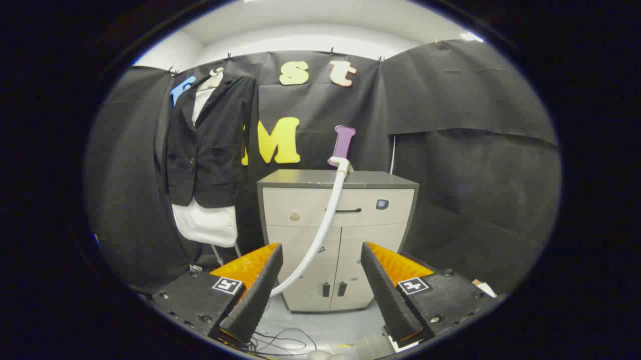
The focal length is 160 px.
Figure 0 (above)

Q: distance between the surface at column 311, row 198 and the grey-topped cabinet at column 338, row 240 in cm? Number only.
20
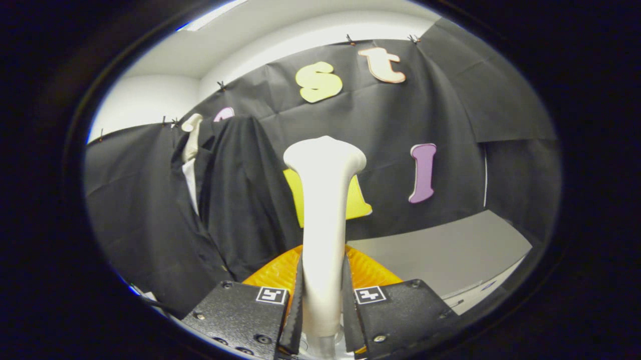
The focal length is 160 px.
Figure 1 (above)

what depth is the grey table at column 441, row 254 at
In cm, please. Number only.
27
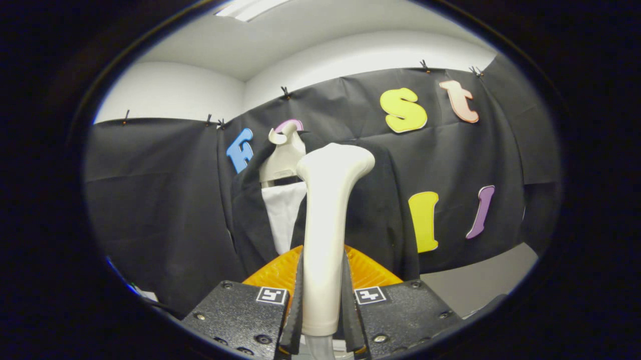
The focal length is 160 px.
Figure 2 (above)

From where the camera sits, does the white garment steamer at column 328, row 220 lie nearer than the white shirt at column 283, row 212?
Yep
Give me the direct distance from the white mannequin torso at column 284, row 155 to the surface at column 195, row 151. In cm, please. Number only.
83
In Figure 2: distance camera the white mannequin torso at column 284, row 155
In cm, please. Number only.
31
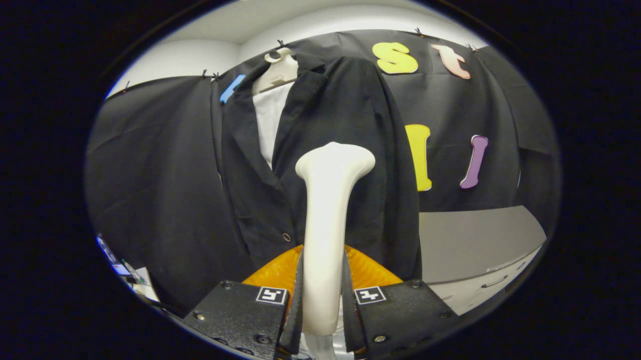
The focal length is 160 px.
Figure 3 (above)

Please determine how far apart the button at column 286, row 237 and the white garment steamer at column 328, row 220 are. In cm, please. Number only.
21
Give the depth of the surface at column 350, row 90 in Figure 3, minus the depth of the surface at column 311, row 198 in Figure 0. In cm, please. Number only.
-23
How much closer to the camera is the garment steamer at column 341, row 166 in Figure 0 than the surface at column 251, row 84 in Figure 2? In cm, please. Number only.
70
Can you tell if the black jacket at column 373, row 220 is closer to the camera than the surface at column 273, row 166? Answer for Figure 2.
Yep
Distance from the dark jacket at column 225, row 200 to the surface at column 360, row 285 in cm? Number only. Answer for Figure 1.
32
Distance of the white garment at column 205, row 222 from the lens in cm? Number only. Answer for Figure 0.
46
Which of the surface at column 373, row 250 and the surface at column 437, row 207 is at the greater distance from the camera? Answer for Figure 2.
surface at column 437, row 207
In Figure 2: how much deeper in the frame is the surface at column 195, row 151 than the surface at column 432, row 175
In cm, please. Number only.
20
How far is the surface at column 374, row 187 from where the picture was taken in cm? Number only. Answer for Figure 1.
61
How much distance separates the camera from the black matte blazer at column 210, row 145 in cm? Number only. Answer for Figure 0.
46
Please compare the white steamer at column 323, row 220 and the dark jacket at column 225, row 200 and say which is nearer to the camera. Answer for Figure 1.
white steamer
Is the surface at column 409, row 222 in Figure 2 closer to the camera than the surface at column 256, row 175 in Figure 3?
Yep
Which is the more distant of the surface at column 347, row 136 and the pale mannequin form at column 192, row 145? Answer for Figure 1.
surface at column 347, row 136
